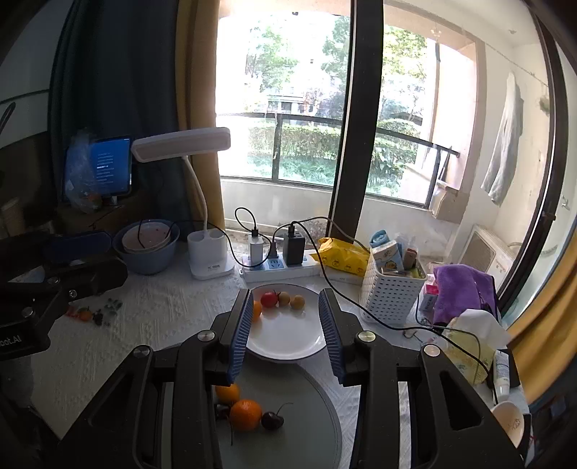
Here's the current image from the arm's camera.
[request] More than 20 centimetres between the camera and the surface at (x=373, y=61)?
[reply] yes
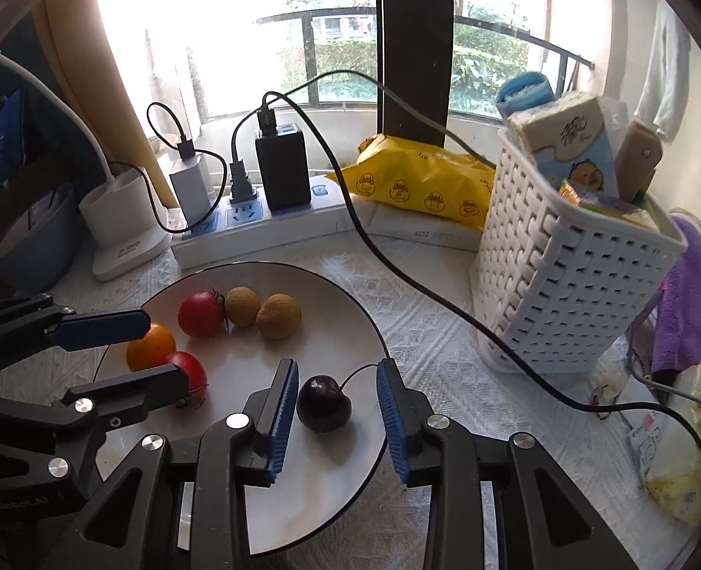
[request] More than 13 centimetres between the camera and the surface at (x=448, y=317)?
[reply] yes
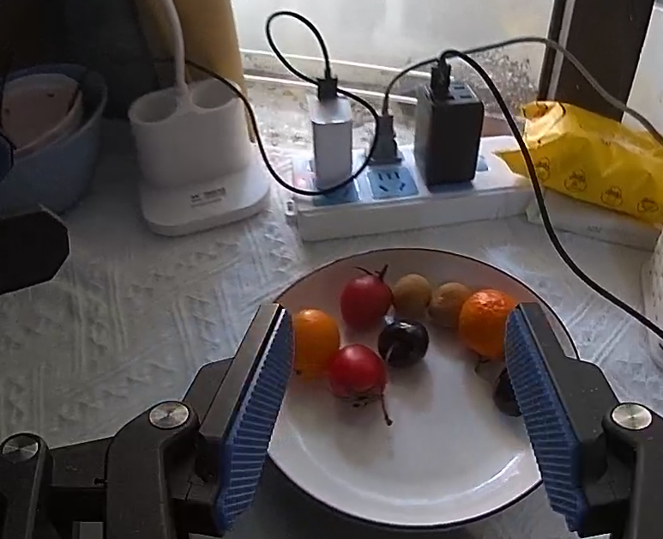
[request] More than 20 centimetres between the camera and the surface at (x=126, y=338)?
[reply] yes
